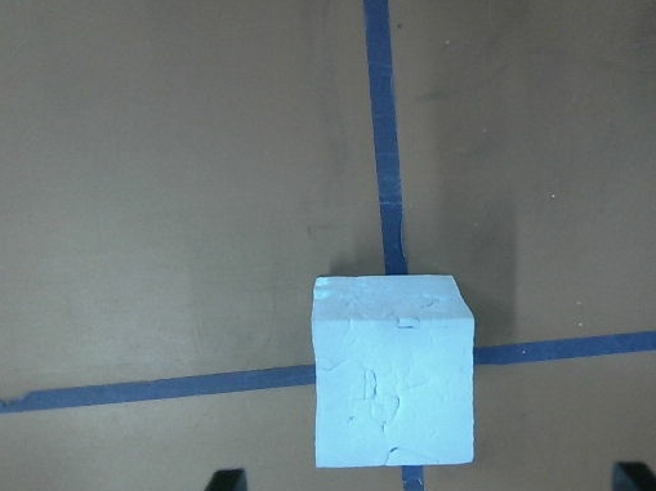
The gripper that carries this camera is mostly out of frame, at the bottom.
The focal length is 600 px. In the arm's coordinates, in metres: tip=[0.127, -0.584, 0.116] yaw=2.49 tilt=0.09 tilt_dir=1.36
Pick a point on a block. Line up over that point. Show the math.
Block: at (392, 334)
Going straight down, the gripper lands at: (407, 386)
Error right in the picture ≈ -0.005 m
Error up in the picture ≈ 0.021 m
Picture right, in the arm's axes = (cos(yaw), sin(yaw)) = (cos(2.49), sin(2.49)) = (-0.795, 0.606)
Picture up, in the arm's axes = (-sin(yaw), cos(yaw)) = (-0.606, -0.795)
Move = error right × picture right + error up × picture up = -0.005 × (-0.795, 0.606) + 0.021 × (-0.606, -0.795) = (-0.009, -0.020) m
New position = tip + move = (0.127, -0.584) + (-0.009, -0.020) = (0.118, -0.604) m
Distance to move = √((-0.009)² + (-0.020)²) = 0.022 m
Lined up before the move (within 0.02 m)? 0.022 ≥ 0.02, so no
